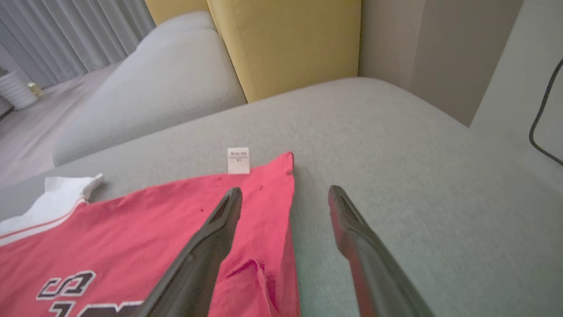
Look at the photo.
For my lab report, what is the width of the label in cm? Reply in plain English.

2.6 centimeters, roughly.

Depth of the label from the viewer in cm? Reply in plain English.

Somewhere near 25.8 centimeters.

